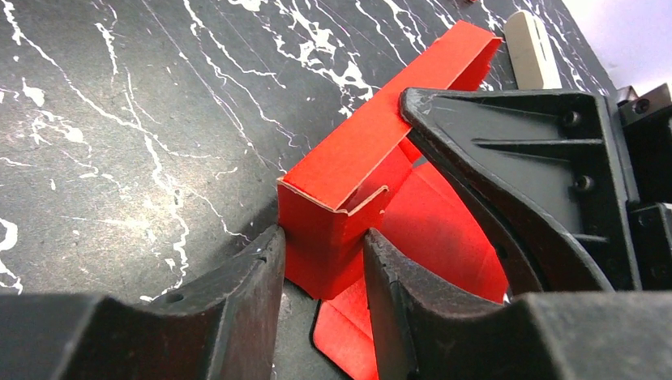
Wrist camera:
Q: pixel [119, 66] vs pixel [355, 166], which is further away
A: pixel [119, 66]
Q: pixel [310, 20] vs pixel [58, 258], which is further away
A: pixel [310, 20]
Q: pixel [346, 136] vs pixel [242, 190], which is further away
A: pixel [242, 190]
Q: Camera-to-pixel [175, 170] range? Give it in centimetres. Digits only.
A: 16.8
